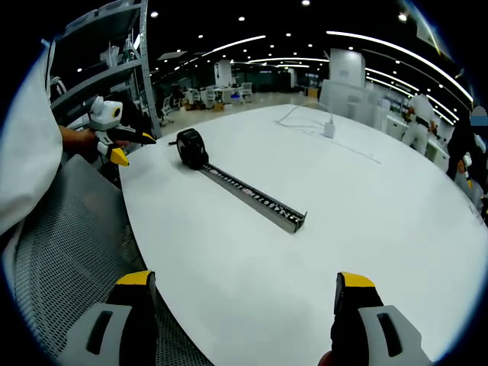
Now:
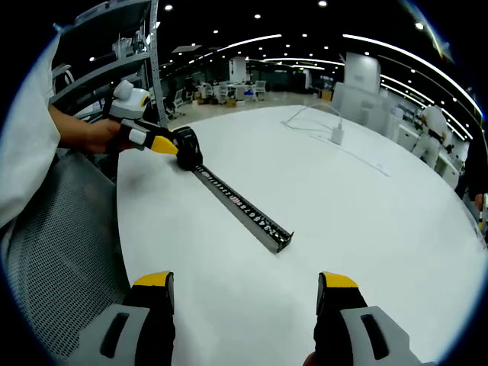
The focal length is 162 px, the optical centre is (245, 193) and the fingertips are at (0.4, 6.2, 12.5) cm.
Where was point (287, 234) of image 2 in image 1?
[301, 215]
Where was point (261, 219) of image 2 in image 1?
[275, 206]
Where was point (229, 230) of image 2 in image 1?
[247, 218]
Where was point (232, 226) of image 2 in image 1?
[249, 215]
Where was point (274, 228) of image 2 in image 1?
[289, 211]
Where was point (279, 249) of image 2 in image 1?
[296, 229]
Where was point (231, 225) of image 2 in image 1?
[246, 214]
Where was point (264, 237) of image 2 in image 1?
[281, 220]
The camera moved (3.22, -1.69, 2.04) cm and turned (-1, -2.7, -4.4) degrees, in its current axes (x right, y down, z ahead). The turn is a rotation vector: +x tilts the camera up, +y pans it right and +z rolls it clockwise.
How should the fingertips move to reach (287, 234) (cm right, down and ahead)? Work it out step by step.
In image 1: (301, 215)
Lens distortion: small
Without the rotation = (301, 215) rotated by (1, 2.7, 4.4) degrees = (308, 217)
Parallax in x = 308 - 287 = 21 px
Pixels from centre = 308 - 245 = 63 px
Depth = (focal length * move right - pixels from centre * move ahead) / parallax = (162 * 3.22 - 63 * 2.04) / 21 = (521.64 - 128.52) / 21 = 393.12 / 21 = 18.7 cm
Right of the camera ~ 5.0 cm
Down from the camera ~ 5.0 cm
From the fingertips = (right, down, depth) - fingertips = (5.0, 5.0, 18.7) - (0.4, 6.2, 12.5) = (4.6, -1.2, 6.2) cm
Is that point where the fingertips would close? no
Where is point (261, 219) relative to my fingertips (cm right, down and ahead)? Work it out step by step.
In image 1: (275, 206)
Lens distortion: small
Without the rotation = (275, 206) rotated by (1, 2.7, 4.4) degrees = (282, 206)
Parallax in x = 282 - 261 = 21 px
Pixels from centre = 282 - 245 = 37 px
Depth = (focal length * move right - pixels from centre * move ahead) / parallax = (162 * 3.22 - 37 * 2.04) / 21 = (521.64 - 75.48) / 21 = 446.16 / 21 = 21.2 cm
Right of the camera ~ 2.0 cm
Down from the camera ~ 3.6 cm
From the fingertips = (right, down, depth) - fingertips = (2.0, 3.6, 21.2) - (0.4, 6.2, 12.5) = (1.6, -2.6, 8.7) cm
Is that point where the fingertips would close? no
